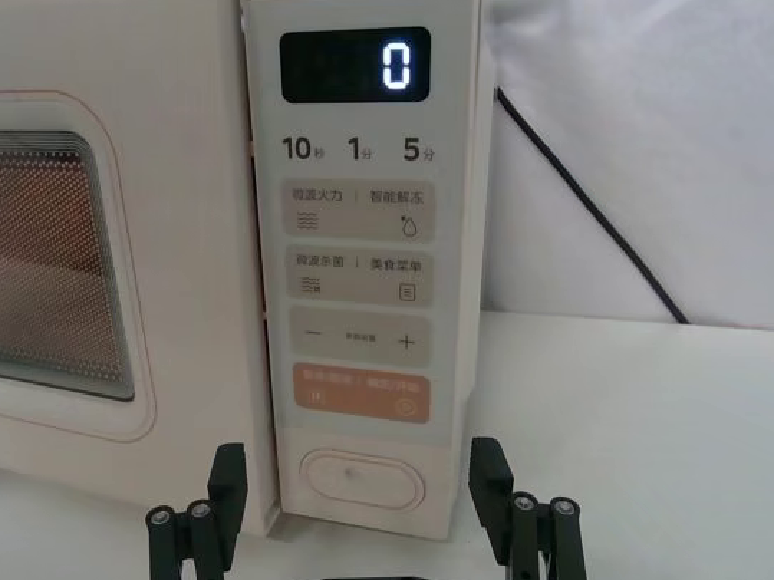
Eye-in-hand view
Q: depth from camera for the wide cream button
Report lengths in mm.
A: 255 mm
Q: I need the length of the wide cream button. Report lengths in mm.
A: 56 mm
